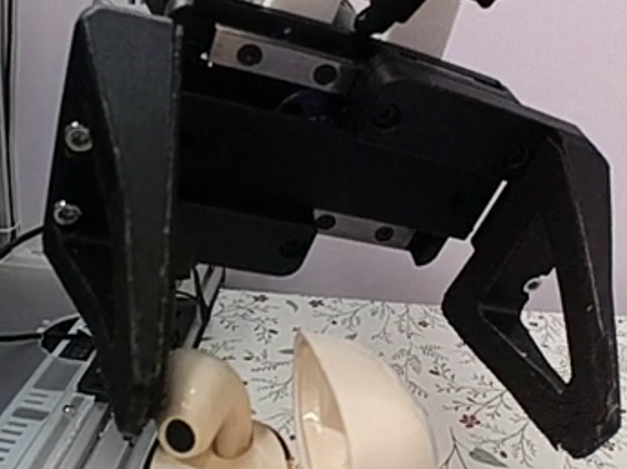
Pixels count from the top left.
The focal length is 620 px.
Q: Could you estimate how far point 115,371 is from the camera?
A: 0.093 metres
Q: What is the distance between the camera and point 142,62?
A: 0.107 metres
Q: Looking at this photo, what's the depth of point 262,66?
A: 0.143 metres
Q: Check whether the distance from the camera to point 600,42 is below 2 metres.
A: Yep
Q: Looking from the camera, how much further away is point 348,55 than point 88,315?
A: 0.033 metres
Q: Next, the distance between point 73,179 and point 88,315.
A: 0.033 metres
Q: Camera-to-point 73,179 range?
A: 0.130 metres
